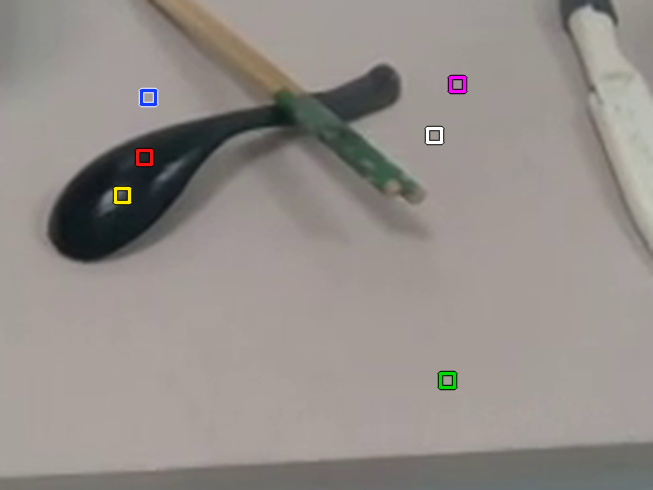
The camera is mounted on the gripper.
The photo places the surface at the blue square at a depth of 44.0cm.
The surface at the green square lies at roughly 35.4cm from the camera.
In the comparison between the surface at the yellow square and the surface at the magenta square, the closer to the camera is the surface at the yellow square.
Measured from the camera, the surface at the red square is 37.3cm away.
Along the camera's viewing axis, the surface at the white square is 44.3cm out.
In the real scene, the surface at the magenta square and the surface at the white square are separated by 3.8cm, point to point.
